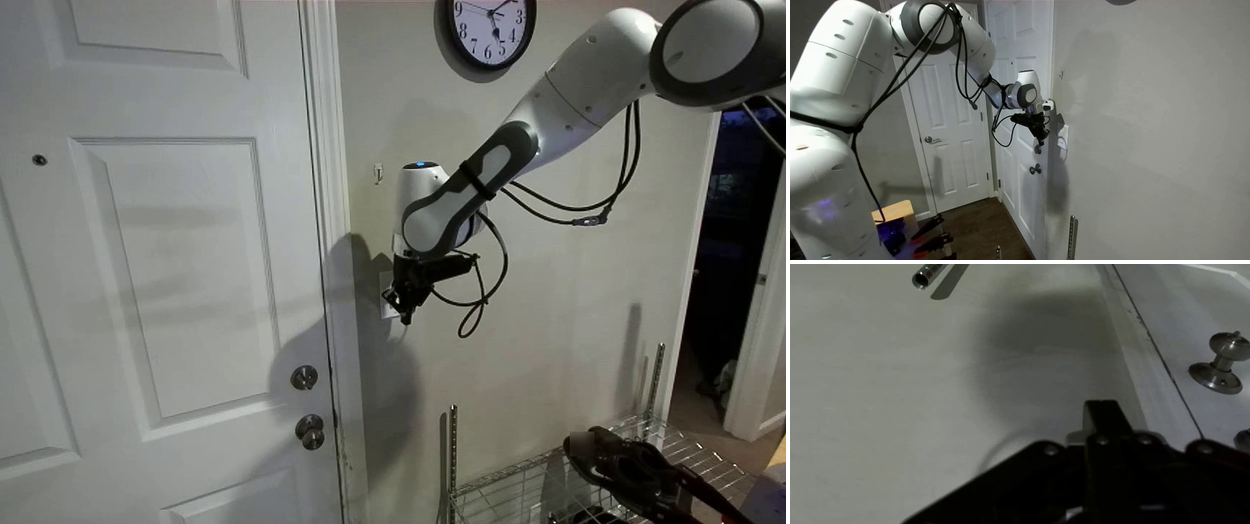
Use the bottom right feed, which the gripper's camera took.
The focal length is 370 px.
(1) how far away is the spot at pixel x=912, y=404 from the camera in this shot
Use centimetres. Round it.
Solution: Looks like 36 centimetres.
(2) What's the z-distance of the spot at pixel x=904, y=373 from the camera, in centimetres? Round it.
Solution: Estimated at 40 centimetres.
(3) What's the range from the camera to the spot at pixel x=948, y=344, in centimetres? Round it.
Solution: 47 centimetres or so.
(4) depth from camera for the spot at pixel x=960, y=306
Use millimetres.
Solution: It's roughly 576 millimetres from the lens.
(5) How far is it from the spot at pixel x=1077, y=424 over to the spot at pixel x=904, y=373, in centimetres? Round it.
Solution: Just about 19 centimetres.
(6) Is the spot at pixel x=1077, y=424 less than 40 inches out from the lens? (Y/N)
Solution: Y
